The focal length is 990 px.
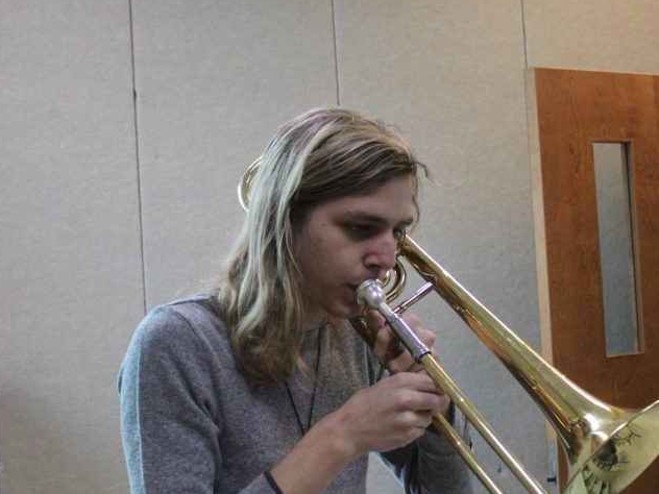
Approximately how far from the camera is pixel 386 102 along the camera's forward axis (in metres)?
3.16

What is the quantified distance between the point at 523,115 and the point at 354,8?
0.69 meters

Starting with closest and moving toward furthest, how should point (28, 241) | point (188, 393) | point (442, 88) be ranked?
point (188, 393)
point (28, 241)
point (442, 88)

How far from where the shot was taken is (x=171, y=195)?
9.44 feet

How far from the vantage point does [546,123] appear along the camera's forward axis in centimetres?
292

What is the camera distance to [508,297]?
330 centimetres

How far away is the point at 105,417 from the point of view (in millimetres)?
2735

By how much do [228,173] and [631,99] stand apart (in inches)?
49.9

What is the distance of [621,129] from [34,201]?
5.82ft

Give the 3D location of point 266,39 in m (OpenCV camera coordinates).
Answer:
(-0.19, -0.63, 3.03)

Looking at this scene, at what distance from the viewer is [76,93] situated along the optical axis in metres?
2.79

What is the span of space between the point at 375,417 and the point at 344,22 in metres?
2.19

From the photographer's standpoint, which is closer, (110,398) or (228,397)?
(228,397)

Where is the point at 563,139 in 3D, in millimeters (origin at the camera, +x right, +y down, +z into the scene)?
(683, -315, 2954)

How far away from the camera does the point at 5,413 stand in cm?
265

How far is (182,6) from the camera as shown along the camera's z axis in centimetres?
293

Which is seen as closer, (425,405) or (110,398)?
(425,405)

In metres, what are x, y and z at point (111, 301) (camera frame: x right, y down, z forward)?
(-0.62, 0.16, 2.78)

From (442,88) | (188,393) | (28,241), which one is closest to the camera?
(188,393)

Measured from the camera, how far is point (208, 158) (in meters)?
2.93

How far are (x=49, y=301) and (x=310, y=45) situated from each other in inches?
44.1

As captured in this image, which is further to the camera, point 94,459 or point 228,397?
point 94,459

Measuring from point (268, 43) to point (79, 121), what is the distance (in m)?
0.63
